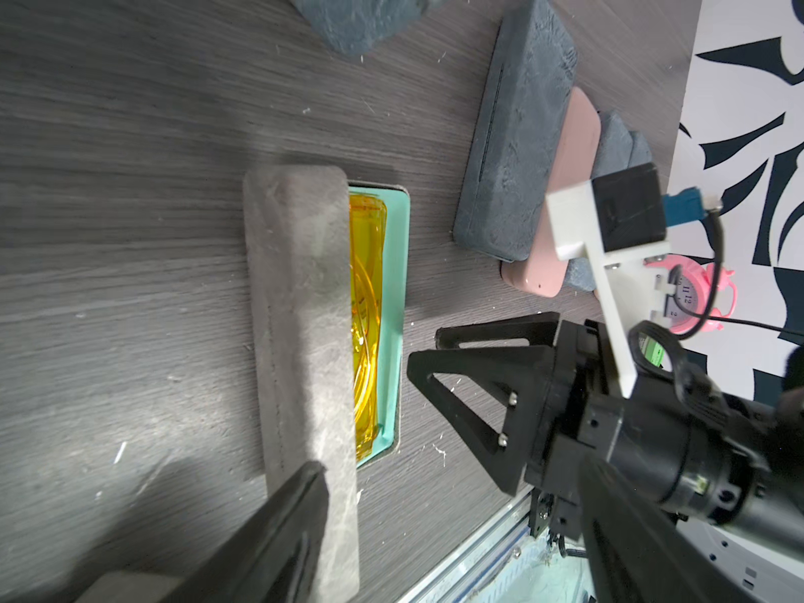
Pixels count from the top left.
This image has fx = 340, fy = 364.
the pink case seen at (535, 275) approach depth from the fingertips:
19.7 cm
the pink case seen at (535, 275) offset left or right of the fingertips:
right by 7.3 cm
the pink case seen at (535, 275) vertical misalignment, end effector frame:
down by 3.0 cm
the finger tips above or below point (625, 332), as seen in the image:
below
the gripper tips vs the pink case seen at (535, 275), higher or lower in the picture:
lower
